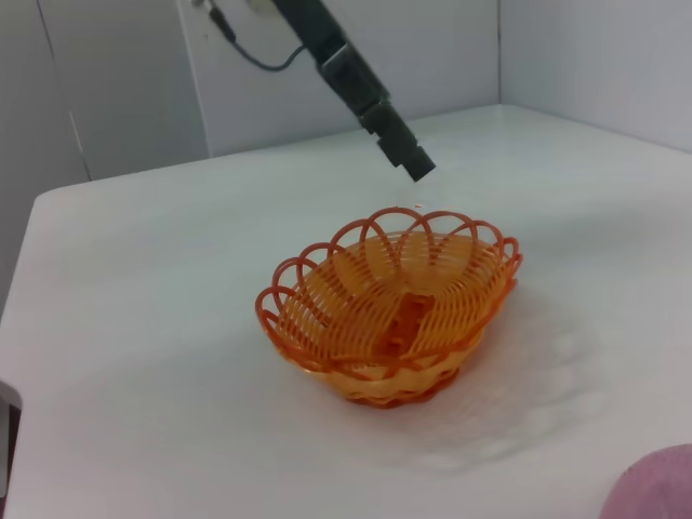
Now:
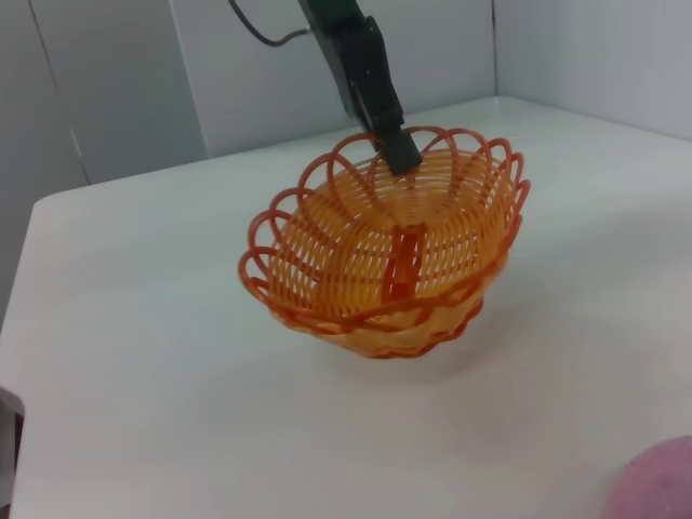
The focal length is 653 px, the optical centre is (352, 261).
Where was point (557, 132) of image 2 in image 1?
[560, 141]
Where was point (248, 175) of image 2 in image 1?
[250, 175]
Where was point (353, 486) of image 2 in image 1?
[349, 486]
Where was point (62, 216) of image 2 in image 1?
[63, 211]
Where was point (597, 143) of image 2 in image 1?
[599, 153]
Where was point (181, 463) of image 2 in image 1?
[177, 459]
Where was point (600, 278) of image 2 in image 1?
[600, 287]
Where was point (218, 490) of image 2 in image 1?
[215, 487]
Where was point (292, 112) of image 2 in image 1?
[296, 114]
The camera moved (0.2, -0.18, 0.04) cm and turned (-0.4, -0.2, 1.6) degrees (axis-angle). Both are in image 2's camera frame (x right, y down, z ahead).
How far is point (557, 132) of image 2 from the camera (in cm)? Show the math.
Same point in image 1: (560, 141)
Lens distortion: small
With the camera's turn undone = (560, 141) rotated by (0.4, 0.2, -1.6) degrees = (559, 130)
Disparity in x = 559 - 557 = 2 px, too small to triangulate
Depth ≈ 68.3 cm
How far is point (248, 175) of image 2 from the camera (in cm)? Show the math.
Same point in image 1: (250, 175)
Lens distortion: small
With the camera's turn undone = (250, 175) rotated by (0.4, 0.2, -1.6) degrees = (250, 173)
Disparity in x = 250 - 248 = 2 px, too small to triangulate
Depth ≈ 69.1 cm
